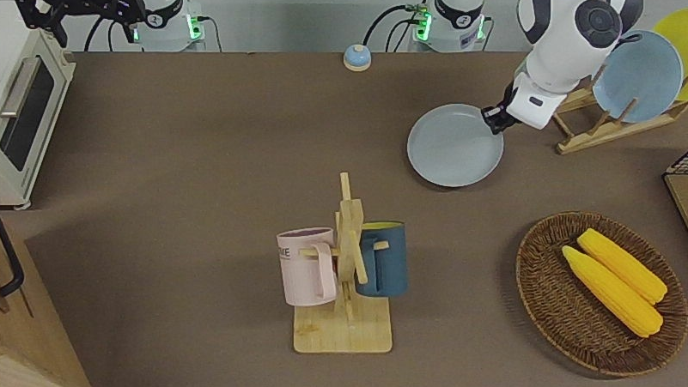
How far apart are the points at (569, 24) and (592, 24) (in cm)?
2.9
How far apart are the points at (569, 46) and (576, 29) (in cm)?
2.6
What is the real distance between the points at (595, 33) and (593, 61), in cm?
4.4
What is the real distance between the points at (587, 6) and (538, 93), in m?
0.16
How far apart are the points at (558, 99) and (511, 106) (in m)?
0.07
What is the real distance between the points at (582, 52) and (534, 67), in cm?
9.5
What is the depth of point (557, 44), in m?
0.76
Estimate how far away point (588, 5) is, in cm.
73.3
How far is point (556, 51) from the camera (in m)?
0.77
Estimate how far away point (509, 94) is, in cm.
91.6
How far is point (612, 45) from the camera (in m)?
0.73
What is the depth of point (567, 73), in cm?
77.8
